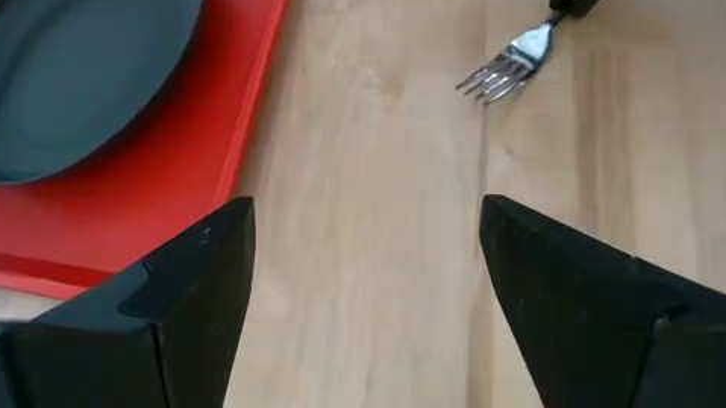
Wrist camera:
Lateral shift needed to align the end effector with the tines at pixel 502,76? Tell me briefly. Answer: Laterally, the tines at pixel 502,76 lies away from the gripper tips by 9.2 centimetres right.
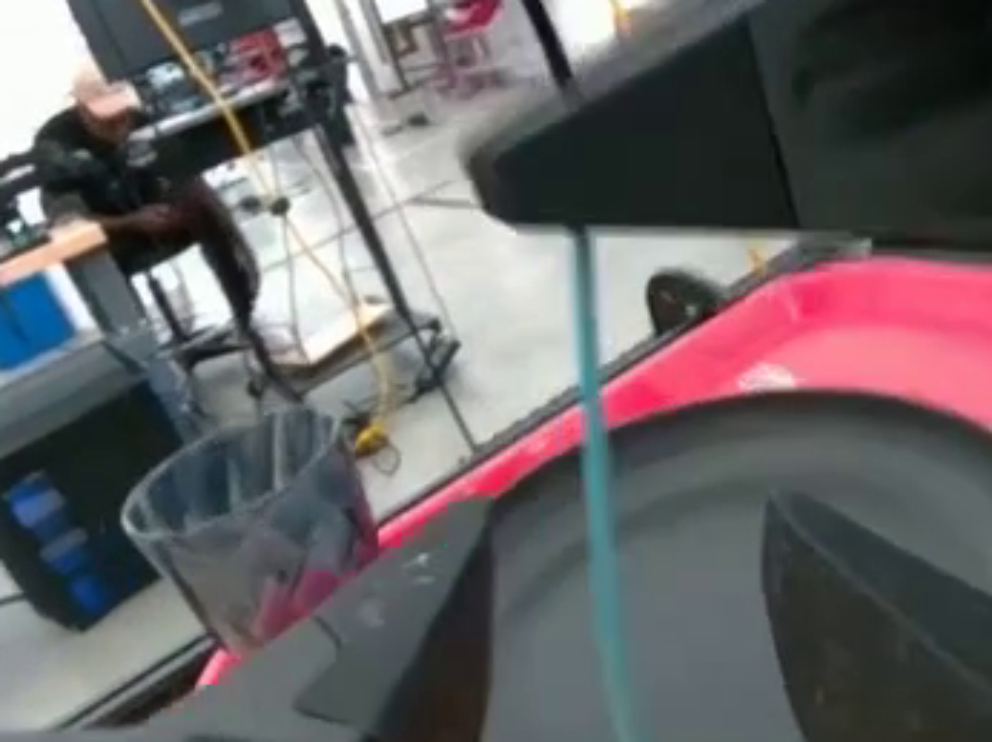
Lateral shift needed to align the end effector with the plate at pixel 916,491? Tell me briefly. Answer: Laterally, the plate at pixel 916,491 lies away from the gripper tips by 13.4 centimetres right.
